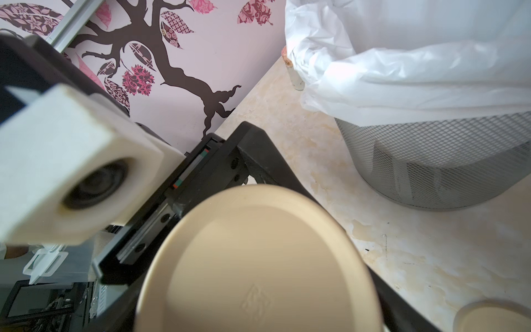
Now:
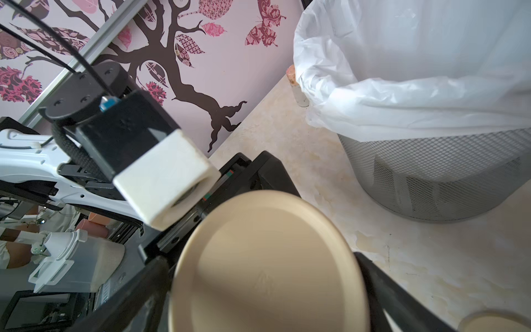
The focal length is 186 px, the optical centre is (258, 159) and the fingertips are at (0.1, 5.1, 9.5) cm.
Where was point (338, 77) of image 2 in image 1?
[335, 50]
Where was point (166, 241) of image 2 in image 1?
[127, 250]
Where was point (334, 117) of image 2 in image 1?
[330, 98]
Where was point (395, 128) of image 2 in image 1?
[401, 110]
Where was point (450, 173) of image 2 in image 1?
[457, 158]
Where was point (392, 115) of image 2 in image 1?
[399, 93]
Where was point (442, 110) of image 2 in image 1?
[461, 85]
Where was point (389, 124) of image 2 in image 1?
[394, 105]
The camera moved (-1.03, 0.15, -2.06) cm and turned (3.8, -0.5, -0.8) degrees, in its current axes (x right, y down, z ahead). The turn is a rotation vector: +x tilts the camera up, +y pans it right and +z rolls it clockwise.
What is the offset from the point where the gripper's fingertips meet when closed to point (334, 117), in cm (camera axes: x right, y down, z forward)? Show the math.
Same point in image 1: (330, 98)
Lens distortion: small
With the camera's turn undone = (330, 98) rotated by (-3.8, 0.5, 0.8) degrees = (331, 112)
Parallax in y = 112 - 117 = -5 px, too small to triangulate
Estimated depth ≈ 16.9 cm
Right of the camera ≈ 6.9 cm
Down from the camera ≈ -3.6 cm
From the fingertips = (right, down, depth) - fingertips = (6.9, -3.6, 16.9) - (0.1, 5.1, 9.5) = (6.8, -8.7, 7.4) cm
Between the fingers? no
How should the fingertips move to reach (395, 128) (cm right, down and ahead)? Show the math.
Same point in image 1: (401, 110)
Lens distortion: small
With the camera's turn undone = (401, 110) rotated by (-3.8, 0.5, 0.8) degrees = (402, 125)
Parallax in x = 402 - 395 = 7 px, too small to triangulate
Estimated depth ≈ 14.2 cm
Right of the camera ≈ 10.4 cm
Down from the camera ≈ -2.2 cm
From the fingertips = (right, down, depth) - fingertips = (10.4, -2.2, 14.2) - (0.1, 5.1, 9.5) = (10.3, -7.3, 4.7) cm
Between the fingers? no
